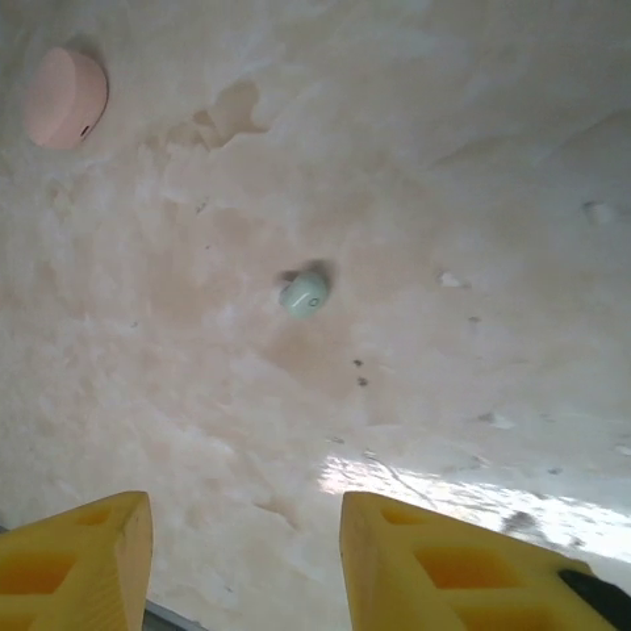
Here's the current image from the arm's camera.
Input: Suppose you drive the end effector forward by 9 centimetres. Would you still come up short of the pale green earbud @ x=305, y=291?
Output: yes
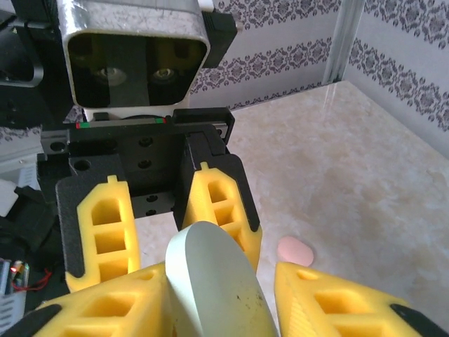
Input: Suppose you drive the end effector forward by 50 centimetres. Would you still come up short of the pink earbud @ x=295, y=250?
Output: no
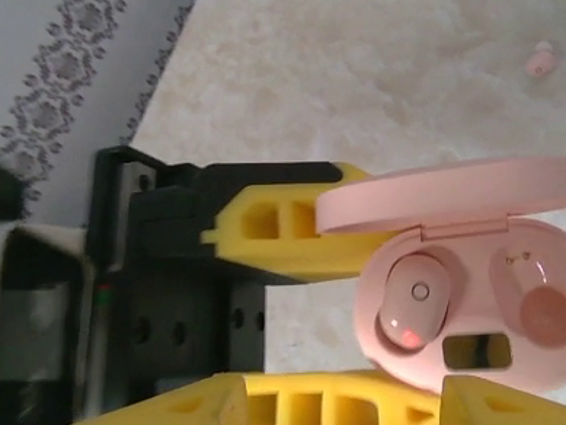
Input: Suppose you drive the end effector forward by 20 centimetres. Would you still come up short of the loose pink earbud @ x=541, y=58?
Output: yes
